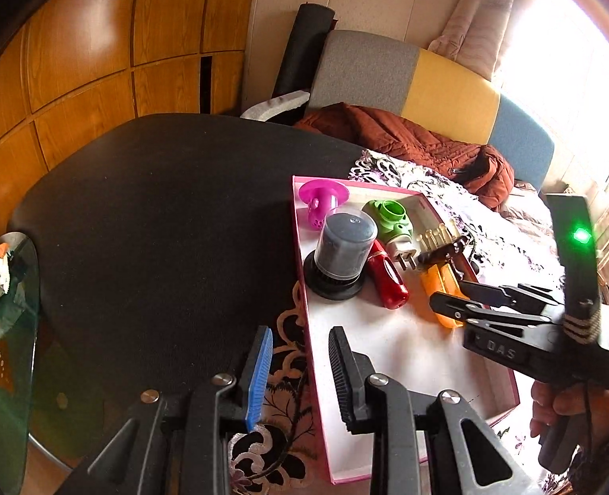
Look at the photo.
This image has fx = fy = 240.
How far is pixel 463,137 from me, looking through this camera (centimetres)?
That's 76 centimeters.
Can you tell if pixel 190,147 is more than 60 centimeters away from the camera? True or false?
false
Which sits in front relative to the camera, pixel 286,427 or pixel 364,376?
The nearer one is pixel 364,376.
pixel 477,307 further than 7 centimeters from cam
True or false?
true
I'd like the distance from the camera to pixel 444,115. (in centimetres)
The depth is 74 centimeters.
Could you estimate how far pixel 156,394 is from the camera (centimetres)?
Approximately 6 centimeters.
